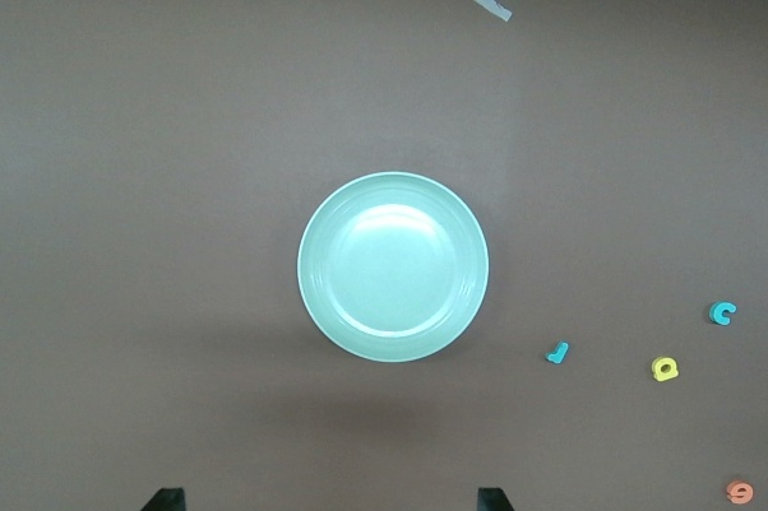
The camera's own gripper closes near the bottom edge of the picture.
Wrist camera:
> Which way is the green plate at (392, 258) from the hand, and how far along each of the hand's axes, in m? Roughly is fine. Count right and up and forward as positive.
+0.04, +0.09, +0.37
